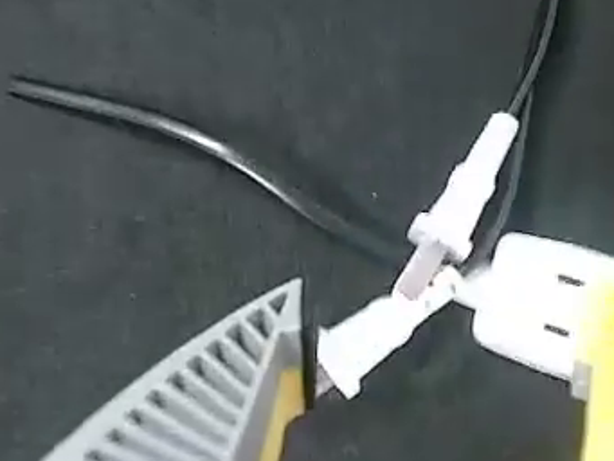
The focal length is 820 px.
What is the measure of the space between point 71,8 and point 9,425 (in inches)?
4.12

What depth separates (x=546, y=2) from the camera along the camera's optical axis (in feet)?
0.68

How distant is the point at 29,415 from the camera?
0.661 ft

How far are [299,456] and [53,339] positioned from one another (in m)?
0.07

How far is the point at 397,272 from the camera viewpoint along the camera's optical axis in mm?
202

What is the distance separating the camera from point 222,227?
8.09 inches

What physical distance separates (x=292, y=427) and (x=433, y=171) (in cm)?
7.1

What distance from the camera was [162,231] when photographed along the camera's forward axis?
8.11 inches

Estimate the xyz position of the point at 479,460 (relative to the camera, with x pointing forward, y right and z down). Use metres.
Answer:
(0.196, 0.041, 0.054)

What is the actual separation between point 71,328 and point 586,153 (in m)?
0.13

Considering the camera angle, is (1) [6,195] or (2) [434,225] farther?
(1) [6,195]

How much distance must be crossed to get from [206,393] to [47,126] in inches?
5.15

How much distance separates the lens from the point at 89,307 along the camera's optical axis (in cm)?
20.4

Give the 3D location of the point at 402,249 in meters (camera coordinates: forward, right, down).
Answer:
(0.202, 0.024, 0.005)

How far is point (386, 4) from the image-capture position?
212mm

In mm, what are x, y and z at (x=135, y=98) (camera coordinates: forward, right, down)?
(211, -44, -34)

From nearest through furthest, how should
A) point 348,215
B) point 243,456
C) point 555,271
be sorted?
point 243,456 < point 555,271 < point 348,215

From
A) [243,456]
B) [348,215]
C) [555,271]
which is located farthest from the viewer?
[348,215]

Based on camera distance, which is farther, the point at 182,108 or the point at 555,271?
the point at 182,108

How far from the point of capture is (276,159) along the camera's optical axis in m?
0.21

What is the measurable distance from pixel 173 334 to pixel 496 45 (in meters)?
0.11

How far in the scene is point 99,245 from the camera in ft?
0.68

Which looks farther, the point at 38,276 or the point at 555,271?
the point at 38,276
